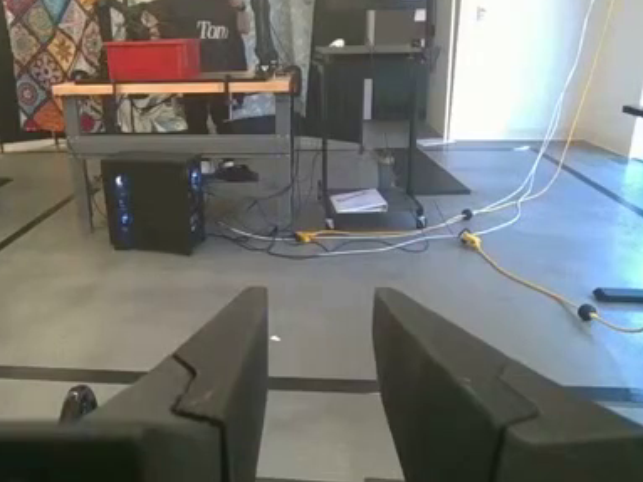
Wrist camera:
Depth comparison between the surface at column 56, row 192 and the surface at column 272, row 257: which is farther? the surface at column 56, row 192
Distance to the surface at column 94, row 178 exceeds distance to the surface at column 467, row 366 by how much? 3.21 meters
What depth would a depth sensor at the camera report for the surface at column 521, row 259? 2.81 meters
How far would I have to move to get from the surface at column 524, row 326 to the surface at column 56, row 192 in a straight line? 3.33 meters
